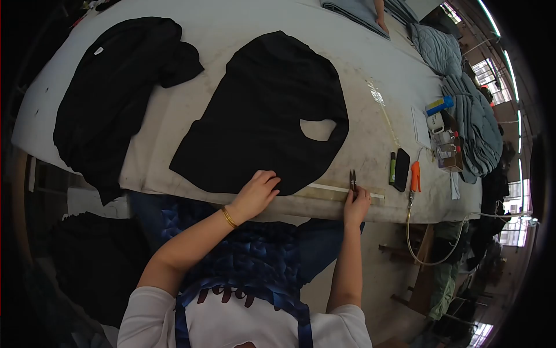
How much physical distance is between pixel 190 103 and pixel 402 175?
777mm

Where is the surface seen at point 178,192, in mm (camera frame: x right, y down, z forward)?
(-247, 38, 417)

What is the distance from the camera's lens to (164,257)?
25.8 cm

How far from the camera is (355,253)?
39.3 cm

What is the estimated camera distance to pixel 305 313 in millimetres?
211

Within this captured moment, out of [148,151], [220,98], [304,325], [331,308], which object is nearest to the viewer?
[304,325]

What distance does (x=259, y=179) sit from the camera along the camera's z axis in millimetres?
414

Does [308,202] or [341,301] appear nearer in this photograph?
[341,301]

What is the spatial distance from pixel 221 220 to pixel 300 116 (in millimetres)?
358

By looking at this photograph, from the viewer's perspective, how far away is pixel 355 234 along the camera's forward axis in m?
0.415

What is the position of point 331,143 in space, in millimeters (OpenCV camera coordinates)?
(174, -101, 509)

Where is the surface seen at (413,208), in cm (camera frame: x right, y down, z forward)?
(57.5, 13.0, 55.9)

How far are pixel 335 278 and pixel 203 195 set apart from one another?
40.2 centimetres

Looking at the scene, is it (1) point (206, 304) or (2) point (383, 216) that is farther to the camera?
(2) point (383, 216)

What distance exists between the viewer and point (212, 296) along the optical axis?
205 millimetres

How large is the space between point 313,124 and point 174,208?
0.492 meters

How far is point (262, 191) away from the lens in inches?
15.72

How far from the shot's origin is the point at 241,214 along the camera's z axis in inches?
14.45

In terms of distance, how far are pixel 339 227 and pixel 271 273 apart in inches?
10.70

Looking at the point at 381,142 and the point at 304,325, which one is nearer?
the point at 304,325

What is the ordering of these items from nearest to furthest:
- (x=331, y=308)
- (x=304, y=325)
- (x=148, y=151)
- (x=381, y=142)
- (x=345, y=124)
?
(x=304, y=325) < (x=331, y=308) < (x=148, y=151) < (x=345, y=124) < (x=381, y=142)

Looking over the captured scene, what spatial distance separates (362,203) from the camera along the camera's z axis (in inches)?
17.54

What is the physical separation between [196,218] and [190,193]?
0.355 feet
